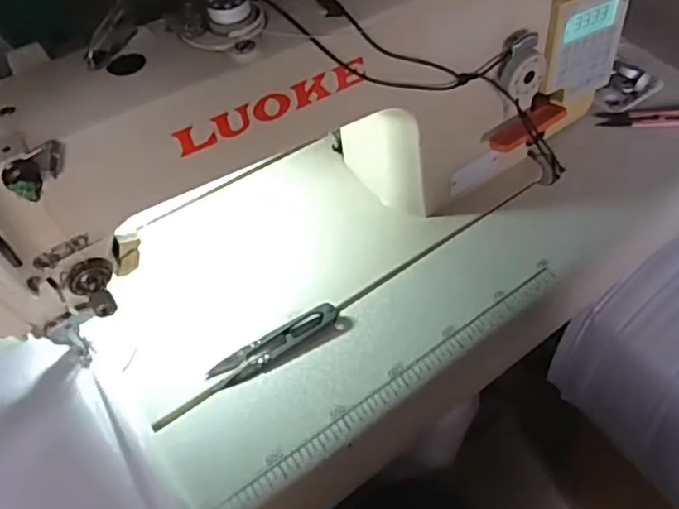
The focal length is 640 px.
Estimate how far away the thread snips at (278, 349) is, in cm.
48.2
